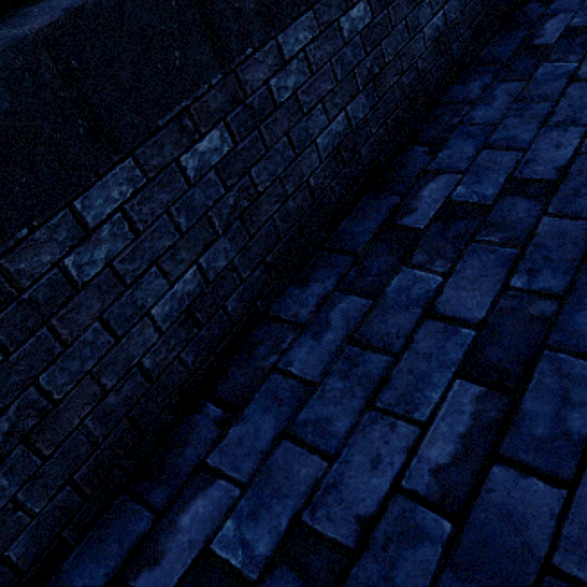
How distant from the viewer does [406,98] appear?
370 centimetres

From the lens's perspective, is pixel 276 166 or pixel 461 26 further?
pixel 461 26

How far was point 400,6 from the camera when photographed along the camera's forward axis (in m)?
3.44

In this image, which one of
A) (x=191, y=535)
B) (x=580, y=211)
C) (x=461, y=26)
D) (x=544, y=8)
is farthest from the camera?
(x=544, y=8)

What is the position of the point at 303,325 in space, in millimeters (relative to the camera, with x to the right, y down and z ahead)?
(49, 141, 2923)

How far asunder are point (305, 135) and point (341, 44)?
58 centimetres

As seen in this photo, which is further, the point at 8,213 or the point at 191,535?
the point at 191,535

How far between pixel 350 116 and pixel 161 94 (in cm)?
135

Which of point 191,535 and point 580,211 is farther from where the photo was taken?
point 580,211

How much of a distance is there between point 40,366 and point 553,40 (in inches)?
159

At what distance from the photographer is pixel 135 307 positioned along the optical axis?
2445mm

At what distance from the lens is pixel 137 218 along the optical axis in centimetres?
235

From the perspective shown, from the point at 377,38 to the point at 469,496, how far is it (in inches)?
101

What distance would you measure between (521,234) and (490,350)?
723 mm

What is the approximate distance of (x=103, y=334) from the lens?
2.35 m

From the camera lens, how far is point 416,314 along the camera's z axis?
2.69 meters

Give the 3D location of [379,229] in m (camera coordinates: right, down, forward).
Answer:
(0.49, -0.38, 3.25)

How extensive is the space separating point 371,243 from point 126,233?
140 centimetres

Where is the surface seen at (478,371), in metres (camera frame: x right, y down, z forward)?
(0.75, 0.30, 2.39)

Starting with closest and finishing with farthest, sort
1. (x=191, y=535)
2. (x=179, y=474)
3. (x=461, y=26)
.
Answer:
(x=191, y=535) → (x=179, y=474) → (x=461, y=26)

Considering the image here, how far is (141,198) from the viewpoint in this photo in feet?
7.67

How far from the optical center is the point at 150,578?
88.6 inches

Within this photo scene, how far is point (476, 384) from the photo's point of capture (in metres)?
2.34
